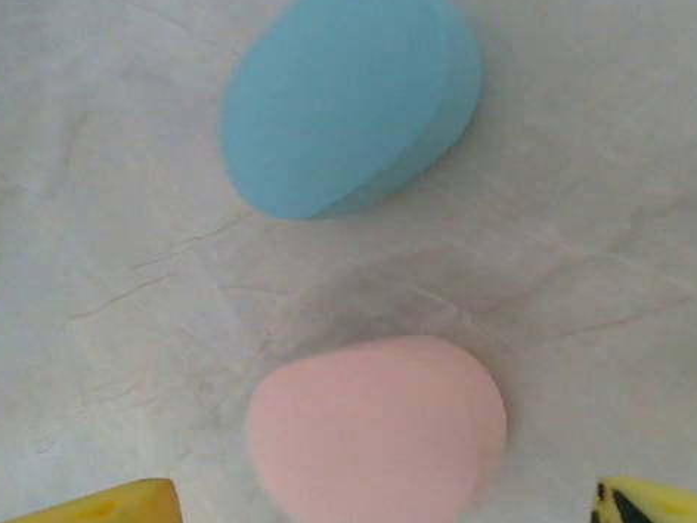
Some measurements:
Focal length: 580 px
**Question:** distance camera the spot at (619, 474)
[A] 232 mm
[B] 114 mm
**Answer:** B

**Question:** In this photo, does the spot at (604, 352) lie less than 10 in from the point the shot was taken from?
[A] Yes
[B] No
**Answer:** A

